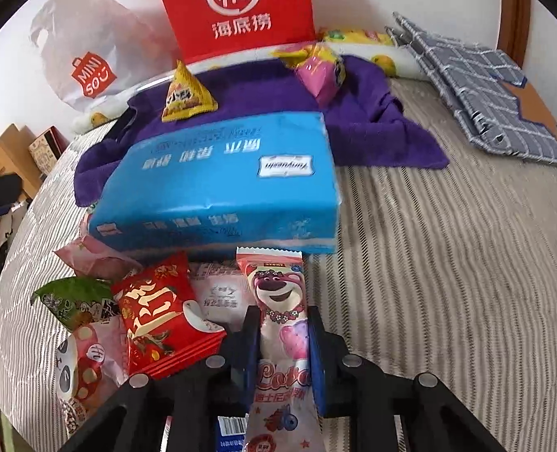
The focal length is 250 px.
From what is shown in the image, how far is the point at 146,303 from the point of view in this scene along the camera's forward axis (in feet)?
0.36

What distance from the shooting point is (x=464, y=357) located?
0.337 feet

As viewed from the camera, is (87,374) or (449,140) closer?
(87,374)

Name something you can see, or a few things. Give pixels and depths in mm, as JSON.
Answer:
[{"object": "pink bear snack packet", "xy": [282, 358], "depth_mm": 90}, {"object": "blue tissue pack", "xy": [219, 186], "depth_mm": 124}]

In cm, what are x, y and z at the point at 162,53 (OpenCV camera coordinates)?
(-21.0, -32.3, 34.6)

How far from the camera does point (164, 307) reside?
0.351ft

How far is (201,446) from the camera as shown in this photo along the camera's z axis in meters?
0.04

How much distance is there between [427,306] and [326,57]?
254mm

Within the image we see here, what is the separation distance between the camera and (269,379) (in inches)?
3.30

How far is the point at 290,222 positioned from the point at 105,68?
459 mm

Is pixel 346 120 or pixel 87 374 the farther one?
pixel 346 120

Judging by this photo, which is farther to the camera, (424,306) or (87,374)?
(424,306)

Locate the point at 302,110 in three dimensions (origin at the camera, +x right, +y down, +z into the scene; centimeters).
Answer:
(2.6, -12.8, 25.6)

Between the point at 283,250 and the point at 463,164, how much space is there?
20.0 cm

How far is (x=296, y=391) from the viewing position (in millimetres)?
80

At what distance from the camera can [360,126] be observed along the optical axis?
0.17m

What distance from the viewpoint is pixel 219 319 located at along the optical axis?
120mm

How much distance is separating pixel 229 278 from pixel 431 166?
0.619 feet
